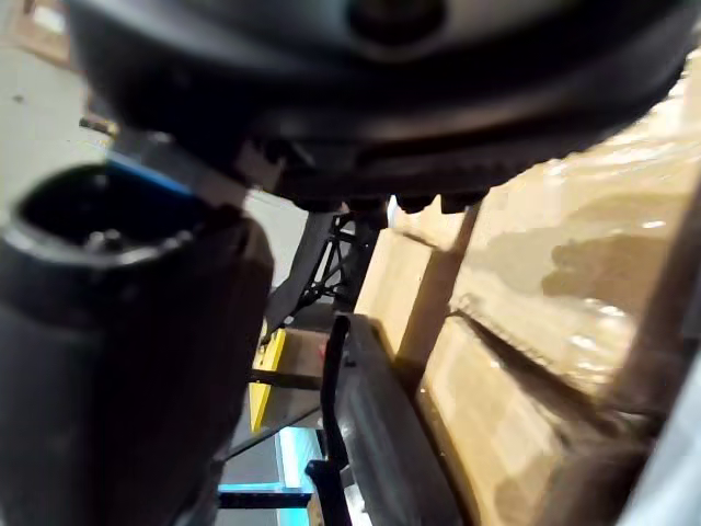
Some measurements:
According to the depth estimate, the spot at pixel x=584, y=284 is 7.2 inches from the camera.
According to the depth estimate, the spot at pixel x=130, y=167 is 2.0 inches from the camera.
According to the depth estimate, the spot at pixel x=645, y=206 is 6.4 inches from the camera.
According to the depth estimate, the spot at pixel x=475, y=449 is 8.3 inches from the camera.
